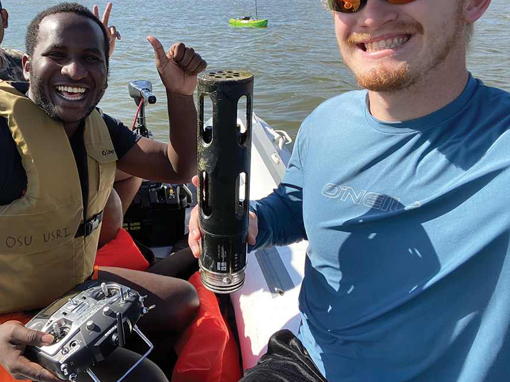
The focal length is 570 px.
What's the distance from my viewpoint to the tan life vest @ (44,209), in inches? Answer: 52 in
